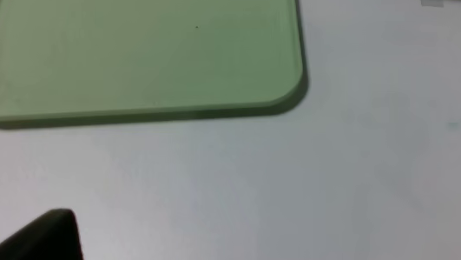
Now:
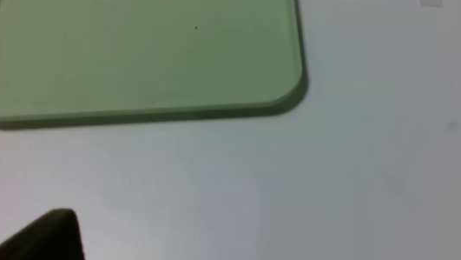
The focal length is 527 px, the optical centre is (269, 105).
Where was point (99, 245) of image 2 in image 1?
[98, 245]
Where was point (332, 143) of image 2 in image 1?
[332, 142]
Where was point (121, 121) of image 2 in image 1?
[120, 120]
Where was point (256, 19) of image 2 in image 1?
[256, 19]
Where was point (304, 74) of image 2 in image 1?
[304, 74]
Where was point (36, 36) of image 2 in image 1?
[35, 36]
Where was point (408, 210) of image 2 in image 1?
[408, 210]
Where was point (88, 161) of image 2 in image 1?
[88, 160]
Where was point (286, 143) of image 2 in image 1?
[286, 142]
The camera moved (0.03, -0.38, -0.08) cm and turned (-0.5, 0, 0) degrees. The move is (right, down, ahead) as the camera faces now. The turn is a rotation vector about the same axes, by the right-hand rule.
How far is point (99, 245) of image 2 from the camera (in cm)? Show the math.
In image 1: (98, 245)
Lens distortion: small
With the camera's turn undone = (98, 245) rotated by (0.5, 0, 0) degrees = (98, 240)
Disparity in y = 240 - 245 = -5 px, too small to triangulate
Depth ≈ 36.2 cm
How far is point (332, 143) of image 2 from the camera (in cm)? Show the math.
In image 1: (332, 142)
Lens distortion: small
With the camera's turn undone = (332, 142) rotated by (0.5, 0, 0) degrees = (332, 137)
Disparity in y = 137 - 143 = -6 px, too small to triangulate
Depth ≈ 40.3 cm
